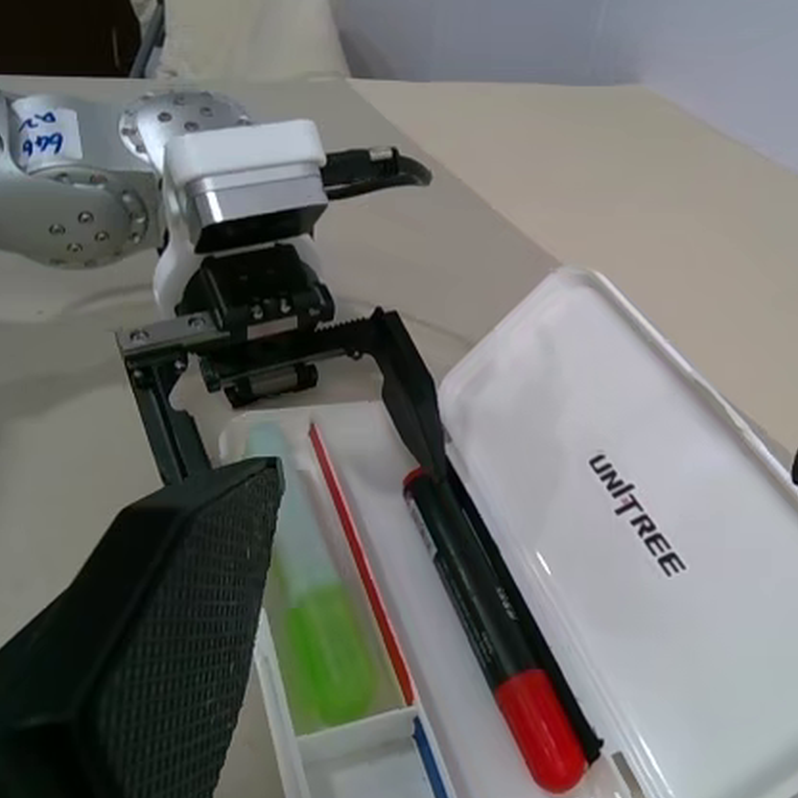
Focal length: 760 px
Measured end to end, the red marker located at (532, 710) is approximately 12 cm.
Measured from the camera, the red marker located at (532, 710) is 23 cm away.
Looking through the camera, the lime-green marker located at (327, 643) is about 23 cm away.
